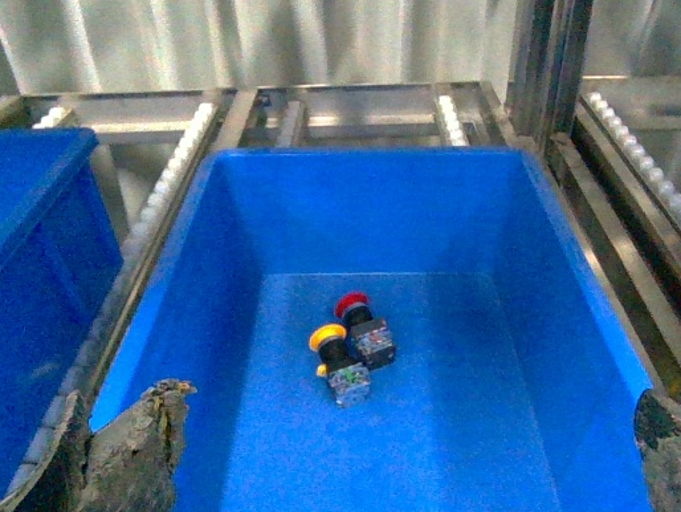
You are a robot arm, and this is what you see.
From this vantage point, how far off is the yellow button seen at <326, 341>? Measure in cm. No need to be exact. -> 54
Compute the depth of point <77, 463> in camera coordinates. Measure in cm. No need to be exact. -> 8
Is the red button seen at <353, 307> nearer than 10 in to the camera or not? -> nope
